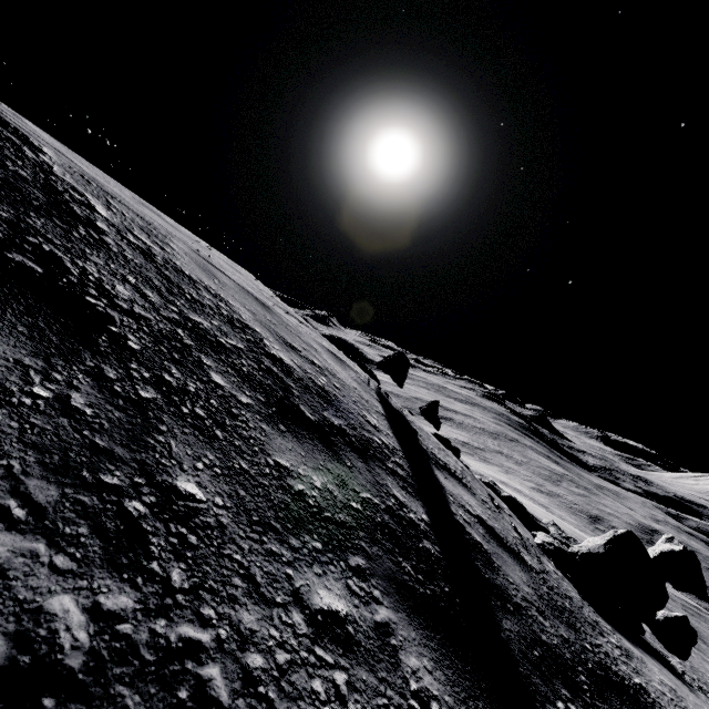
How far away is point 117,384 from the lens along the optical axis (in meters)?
1.25

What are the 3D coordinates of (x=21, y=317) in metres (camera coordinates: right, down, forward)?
(-1.10, -0.12, 1.17)

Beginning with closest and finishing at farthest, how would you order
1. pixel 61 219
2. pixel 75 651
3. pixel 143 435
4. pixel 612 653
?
pixel 75 651
pixel 143 435
pixel 61 219
pixel 612 653

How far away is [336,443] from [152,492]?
1329mm

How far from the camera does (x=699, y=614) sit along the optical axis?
1345cm

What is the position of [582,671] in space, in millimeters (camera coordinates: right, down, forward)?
(1449, 2020, 2256)

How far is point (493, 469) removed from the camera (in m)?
55.2

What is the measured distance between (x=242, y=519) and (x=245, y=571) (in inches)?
7.0

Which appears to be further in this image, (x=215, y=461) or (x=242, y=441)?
(x=242, y=441)

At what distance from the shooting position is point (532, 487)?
52.7m

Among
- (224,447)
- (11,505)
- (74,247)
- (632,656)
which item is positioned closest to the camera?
(11,505)

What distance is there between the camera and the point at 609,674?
2.55 meters

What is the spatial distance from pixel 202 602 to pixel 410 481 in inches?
80.8

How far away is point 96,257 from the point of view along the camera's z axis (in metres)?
1.86

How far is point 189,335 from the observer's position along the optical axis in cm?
194

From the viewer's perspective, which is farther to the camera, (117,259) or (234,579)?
(117,259)

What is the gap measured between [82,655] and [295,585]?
1.97 ft

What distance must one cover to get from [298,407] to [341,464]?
46 cm

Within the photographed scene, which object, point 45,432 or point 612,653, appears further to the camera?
point 612,653

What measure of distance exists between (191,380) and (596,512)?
7024cm

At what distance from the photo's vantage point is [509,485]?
41.8m

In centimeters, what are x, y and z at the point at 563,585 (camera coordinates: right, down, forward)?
(222, 245, 376)

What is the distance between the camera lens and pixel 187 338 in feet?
6.22
